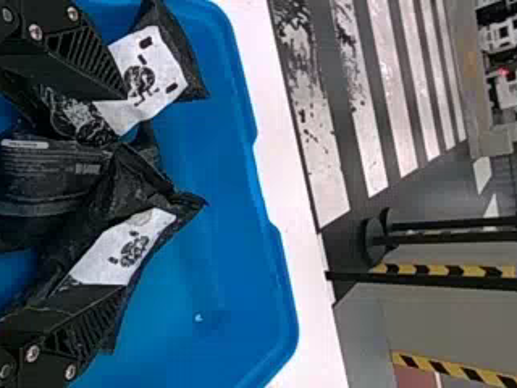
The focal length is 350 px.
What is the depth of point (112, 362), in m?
0.27
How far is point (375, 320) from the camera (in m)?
2.34
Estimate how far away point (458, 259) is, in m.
2.22
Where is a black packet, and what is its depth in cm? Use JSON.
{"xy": [37, 173], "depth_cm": 20.0}
